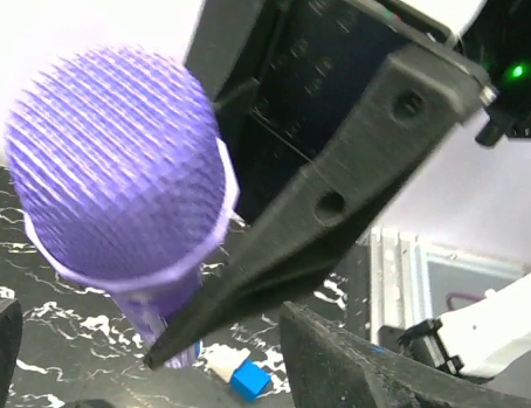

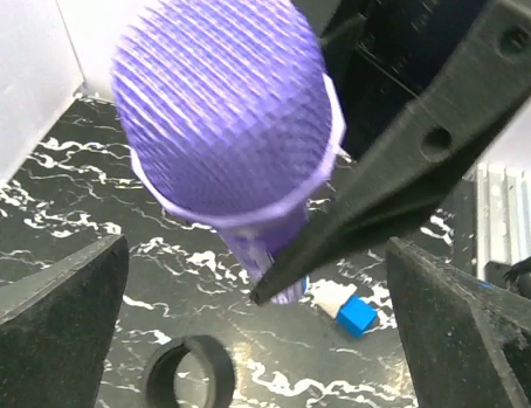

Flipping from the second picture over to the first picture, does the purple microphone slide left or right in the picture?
Left.
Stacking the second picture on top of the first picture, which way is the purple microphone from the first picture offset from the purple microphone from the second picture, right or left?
Left.
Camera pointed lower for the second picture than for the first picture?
Yes.
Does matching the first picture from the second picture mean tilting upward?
Yes.
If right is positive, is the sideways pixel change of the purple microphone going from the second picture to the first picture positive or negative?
Negative.
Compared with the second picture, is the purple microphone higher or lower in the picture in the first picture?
Lower.
